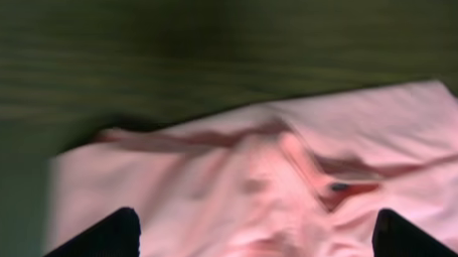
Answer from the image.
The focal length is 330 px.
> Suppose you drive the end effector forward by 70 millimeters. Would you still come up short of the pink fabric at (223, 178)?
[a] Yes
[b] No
[a] Yes
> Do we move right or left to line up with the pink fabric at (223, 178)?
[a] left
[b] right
[a] left
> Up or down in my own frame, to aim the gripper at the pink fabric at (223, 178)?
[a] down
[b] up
[a] down
